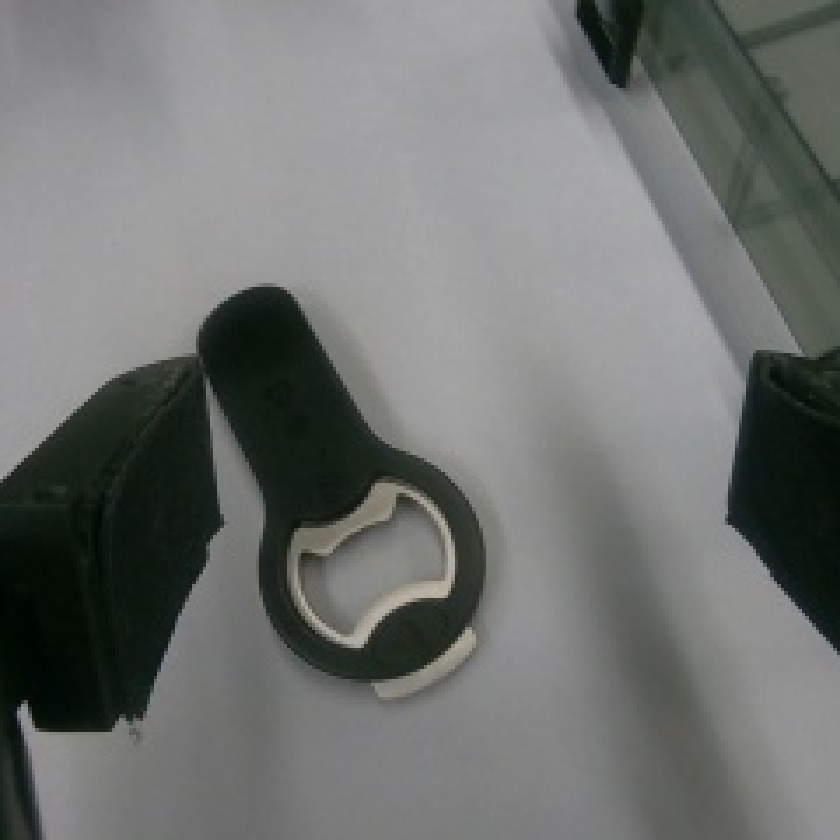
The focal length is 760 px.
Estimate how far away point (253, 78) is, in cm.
22.0
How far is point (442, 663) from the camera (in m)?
0.15
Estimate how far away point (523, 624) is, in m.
0.15
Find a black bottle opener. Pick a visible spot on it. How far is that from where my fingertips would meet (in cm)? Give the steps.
Where the fingertips would meet: pixel (478, 463), depth ≈ 11.2 cm
Black bottle opener: pixel (337, 516), depth ≈ 15.4 cm
Forward = object depth − fingertip depth = 15.4 − 11.2 = 4.2 cm
Right of the fingertips ≈ -2.5 cm
Down from the fingertips ≈ 1.3 cm
Distance = √(forward² + right² + down²) = √(4.2² + (-2.5)² + 1.3²) = 5.1 cm
